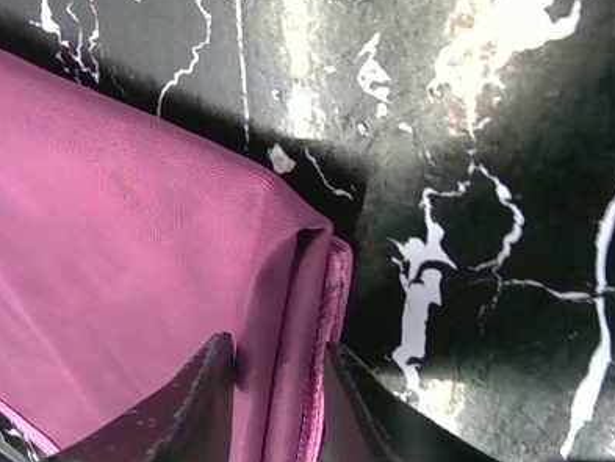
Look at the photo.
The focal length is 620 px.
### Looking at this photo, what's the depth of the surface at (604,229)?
Close to 9.9 centimeters.

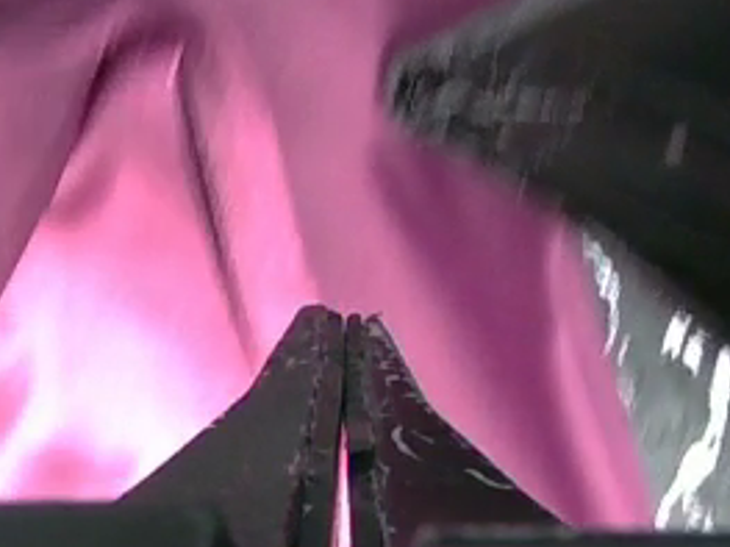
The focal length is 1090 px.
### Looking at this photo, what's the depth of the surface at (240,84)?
Close to 17.5 centimeters.

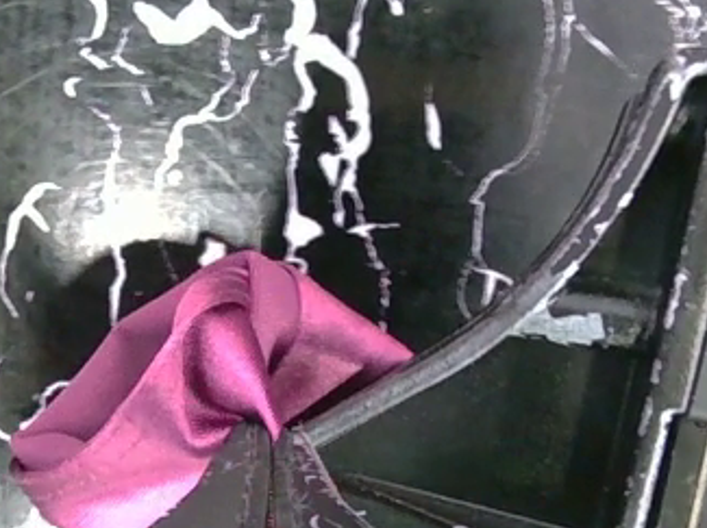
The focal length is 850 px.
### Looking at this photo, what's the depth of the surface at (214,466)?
Close to 12.0 centimeters.

